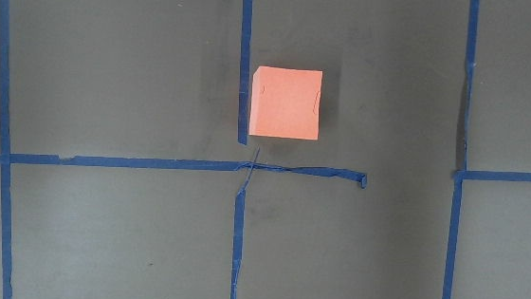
Measured from the camera, the orange block at (284,111) is 404 millimetres away.
To grasp the orange block at (284,111), the gripper must open about 61 millimetres.
